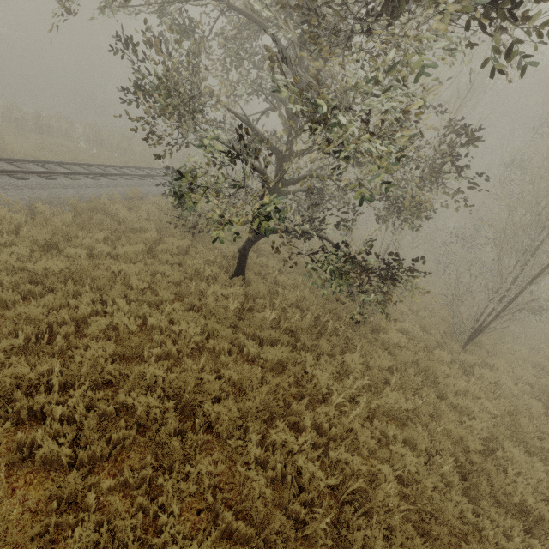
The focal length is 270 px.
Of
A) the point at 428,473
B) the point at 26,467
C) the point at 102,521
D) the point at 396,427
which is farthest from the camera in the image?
the point at 396,427

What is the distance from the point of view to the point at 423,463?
15.9 ft

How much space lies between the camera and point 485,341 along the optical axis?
10633 millimetres

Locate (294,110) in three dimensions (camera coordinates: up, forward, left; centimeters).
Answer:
(280, 468, -34)

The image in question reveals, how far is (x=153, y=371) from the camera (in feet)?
15.0

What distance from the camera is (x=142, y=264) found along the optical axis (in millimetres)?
7781

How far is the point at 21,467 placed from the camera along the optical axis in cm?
340

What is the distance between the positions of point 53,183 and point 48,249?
4900 mm

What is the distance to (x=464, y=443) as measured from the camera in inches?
211

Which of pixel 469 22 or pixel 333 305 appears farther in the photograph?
pixel 333 305

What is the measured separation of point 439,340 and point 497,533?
6.36 metres

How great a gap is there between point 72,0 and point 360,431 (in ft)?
31.1

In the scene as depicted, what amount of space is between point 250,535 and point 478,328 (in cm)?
997

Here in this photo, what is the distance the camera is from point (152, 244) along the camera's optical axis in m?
9.52

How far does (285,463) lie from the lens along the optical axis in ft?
14.0

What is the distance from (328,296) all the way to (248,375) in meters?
3.51

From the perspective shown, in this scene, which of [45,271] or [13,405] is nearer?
[13,405]

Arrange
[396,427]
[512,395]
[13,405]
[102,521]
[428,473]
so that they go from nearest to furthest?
[102,521] → [13,405] → [428,473] → [396,427] → [512,395]

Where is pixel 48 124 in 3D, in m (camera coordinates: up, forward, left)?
(10.80, 19.81, 16.31)

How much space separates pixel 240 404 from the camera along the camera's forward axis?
14.9 ft

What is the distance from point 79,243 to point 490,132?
89.3ft

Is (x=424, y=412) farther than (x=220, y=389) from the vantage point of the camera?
Yes
